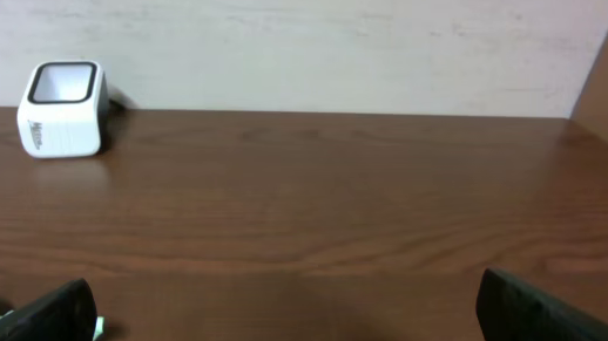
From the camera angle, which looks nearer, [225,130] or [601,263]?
[601,263]

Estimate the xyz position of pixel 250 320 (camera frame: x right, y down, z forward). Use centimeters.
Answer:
(-4.0, 11.1, 27.8)

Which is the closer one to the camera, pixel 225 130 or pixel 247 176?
pixel 247 176

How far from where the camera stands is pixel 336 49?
573 millimetres

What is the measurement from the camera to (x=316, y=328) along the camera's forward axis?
278mm

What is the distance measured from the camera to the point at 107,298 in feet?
0.92

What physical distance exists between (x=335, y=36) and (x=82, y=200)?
40.2cm

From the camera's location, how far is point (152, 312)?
0.901 ft

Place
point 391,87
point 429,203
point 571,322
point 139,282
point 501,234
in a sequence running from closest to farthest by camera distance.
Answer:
point 571,322 < point 139,282 < point 501,234 < point 429,203 < point 391,87

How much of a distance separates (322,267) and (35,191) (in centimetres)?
31.4

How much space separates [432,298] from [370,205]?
4.95 inches

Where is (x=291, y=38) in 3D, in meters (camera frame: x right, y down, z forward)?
(-0.019, -0.194, 0.556)

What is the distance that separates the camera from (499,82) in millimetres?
630

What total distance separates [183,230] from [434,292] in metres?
0.23

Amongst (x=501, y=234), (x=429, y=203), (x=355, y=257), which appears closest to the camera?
(x=355, y=257)

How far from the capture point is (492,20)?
0.58 meters

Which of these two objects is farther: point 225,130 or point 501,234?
point 225,130

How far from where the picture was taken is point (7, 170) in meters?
0.41

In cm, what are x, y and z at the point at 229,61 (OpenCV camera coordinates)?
(-11.2, -16.4, 56.3)

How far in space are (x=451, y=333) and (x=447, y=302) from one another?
0.03 metres

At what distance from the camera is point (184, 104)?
591 millimetres

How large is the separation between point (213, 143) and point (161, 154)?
69 millimetres

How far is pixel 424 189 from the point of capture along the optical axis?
452 mm
